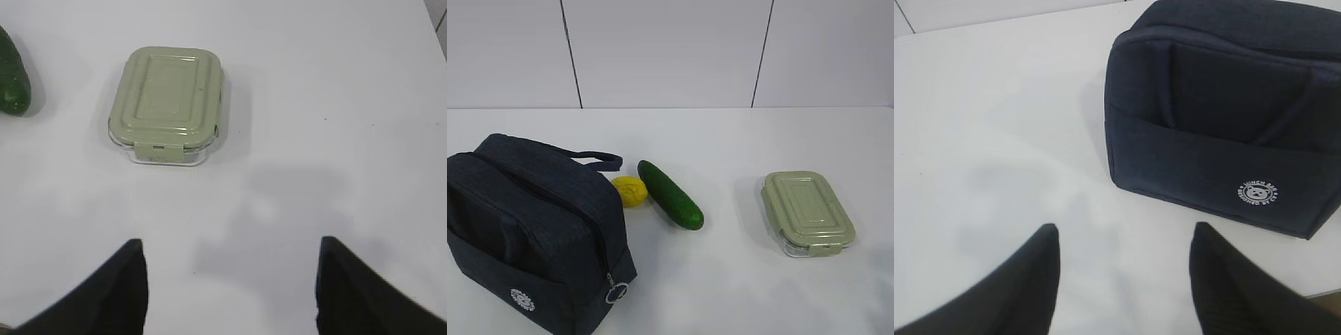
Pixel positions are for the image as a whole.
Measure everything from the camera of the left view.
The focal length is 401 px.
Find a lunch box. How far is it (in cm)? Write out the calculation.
Position in the image: (165, 102)
Endpoints: (113, 102), (222, 109)
Span in pixels = sqrt((222 - 113)^2 + (109 - 102)^2) = 109 px
Real span: about 10.6 cm
Distance = focal length * real span / span in pixels = 401 * 10.6 / 109 = 39.0 cm
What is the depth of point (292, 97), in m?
0.493
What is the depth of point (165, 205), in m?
0.394
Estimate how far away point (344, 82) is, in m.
0.515
